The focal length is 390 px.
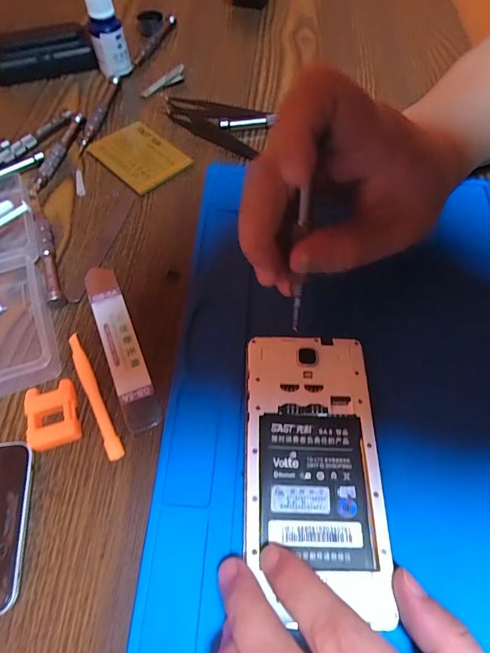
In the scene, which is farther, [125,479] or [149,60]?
[149,60]

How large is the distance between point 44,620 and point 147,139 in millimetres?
335

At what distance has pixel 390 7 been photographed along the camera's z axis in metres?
0.65

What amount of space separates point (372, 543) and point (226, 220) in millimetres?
225

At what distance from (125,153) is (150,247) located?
101 millimetres

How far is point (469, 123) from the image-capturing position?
0.23m

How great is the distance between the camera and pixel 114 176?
12.34 inches

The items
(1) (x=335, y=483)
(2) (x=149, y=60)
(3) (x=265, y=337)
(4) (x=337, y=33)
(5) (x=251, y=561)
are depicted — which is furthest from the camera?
(4) (x=337, y=33)

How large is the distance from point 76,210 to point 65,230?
0.78 inches

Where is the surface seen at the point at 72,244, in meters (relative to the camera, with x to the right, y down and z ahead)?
(-0.126, -0.060, 0.283)

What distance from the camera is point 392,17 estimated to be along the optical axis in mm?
674

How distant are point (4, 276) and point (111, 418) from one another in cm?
13.3

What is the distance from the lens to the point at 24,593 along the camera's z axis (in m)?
0.18

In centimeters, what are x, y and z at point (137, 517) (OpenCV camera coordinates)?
(-5.5, 9.7, 19.7)

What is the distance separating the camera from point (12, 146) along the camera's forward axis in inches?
12.45

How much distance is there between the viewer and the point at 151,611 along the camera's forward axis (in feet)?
0.58

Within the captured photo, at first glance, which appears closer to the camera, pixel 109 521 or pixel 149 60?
pixel 109 521

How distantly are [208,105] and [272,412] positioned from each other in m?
0.28

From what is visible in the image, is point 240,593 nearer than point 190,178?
Yes

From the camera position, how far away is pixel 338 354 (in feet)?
0.76

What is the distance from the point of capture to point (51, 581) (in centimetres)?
18.4

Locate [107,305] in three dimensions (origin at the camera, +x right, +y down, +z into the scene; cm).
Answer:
(-9.0, -1.4, 25.3)

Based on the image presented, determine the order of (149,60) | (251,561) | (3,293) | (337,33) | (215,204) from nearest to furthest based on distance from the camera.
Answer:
(251,561) → (3,293) → (215,204) → (149,60) → (337,33)
